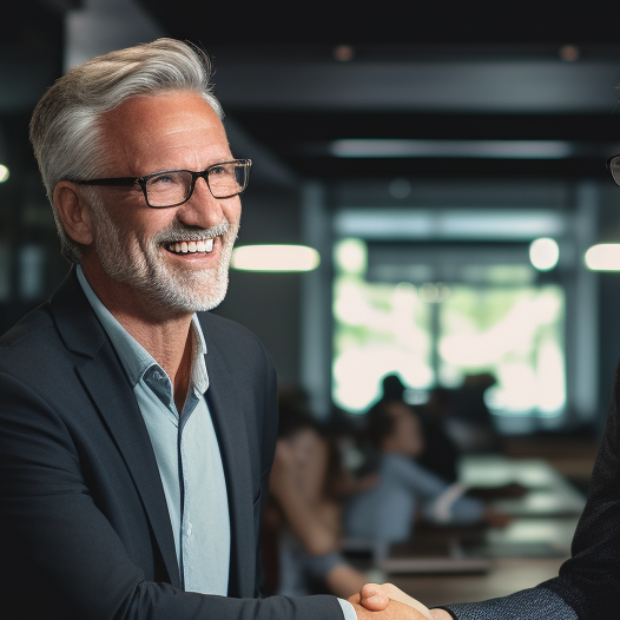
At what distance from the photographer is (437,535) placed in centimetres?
506

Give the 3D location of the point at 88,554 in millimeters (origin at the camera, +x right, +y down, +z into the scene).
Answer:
(-252, 280, 1486)

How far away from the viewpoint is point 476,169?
13510 millimetres

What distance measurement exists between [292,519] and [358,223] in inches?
563

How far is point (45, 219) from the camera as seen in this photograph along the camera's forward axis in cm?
638

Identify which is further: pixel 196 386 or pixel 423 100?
pixel 423 100

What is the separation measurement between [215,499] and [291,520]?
317 cm

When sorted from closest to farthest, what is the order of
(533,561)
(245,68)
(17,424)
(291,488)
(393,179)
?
1. (17,424)
2. (533,561)
3. (291,488)
4. (245,68)
5. (393,179)

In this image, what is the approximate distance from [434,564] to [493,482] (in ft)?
13.7

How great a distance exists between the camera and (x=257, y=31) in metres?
7.92

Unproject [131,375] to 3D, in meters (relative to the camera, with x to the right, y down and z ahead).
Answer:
(-0.24, 0.09, 1.77)

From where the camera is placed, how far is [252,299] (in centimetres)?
1688

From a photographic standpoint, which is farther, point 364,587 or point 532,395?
point 532,395

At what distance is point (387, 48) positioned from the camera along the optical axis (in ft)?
25.5

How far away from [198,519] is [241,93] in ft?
29.3

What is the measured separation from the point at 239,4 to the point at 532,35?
5.70ft

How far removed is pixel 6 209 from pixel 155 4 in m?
2.03

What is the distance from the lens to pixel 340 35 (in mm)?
7735

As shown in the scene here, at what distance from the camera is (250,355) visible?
205 cm

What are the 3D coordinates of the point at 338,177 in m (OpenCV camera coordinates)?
(0.33, -1.47, 14.54)

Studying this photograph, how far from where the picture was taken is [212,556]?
1766 millimetres

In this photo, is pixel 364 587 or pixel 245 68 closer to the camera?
pixel 364 587

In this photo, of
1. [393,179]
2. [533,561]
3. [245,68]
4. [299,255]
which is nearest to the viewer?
[533,561]
